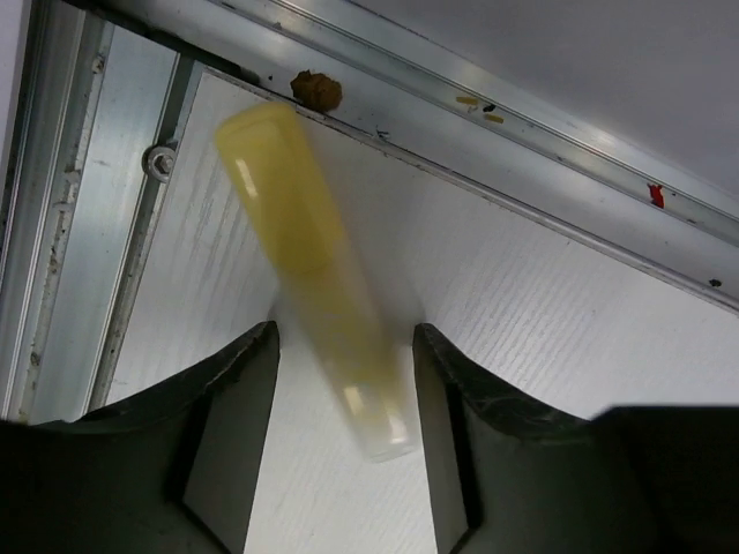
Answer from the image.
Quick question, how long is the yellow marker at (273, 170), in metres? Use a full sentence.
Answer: Taking its longest dimension, the yellow marker at (273, 170) measures about 0.126 m.
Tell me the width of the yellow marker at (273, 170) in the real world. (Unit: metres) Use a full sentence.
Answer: The width of the yellow marker at (273, 170) is 0.024 m.
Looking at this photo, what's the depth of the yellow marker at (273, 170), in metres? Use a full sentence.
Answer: The yellow marker at (273, 170) sits 0.133 m from the camera.
